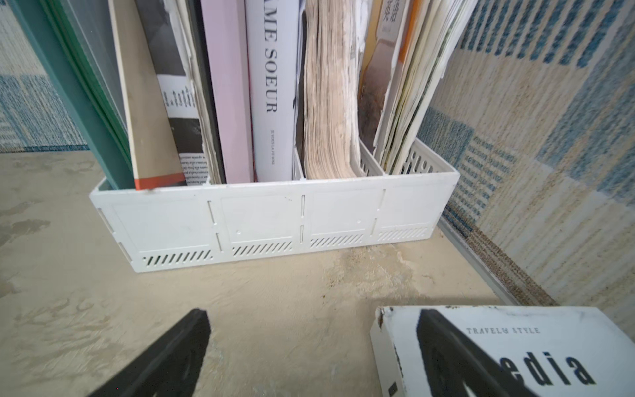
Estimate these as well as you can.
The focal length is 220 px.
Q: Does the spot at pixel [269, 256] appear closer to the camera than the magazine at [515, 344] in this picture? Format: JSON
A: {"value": false}
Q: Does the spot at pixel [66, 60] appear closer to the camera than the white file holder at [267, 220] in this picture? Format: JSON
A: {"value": true}
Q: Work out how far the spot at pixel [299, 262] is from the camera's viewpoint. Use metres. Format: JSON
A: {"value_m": 0.242}
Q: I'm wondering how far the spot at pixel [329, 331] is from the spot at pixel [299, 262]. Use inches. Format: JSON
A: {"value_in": 2.8}
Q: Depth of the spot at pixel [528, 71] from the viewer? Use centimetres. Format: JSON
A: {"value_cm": 24.9}
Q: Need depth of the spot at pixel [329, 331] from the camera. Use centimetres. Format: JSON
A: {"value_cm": 19.0}
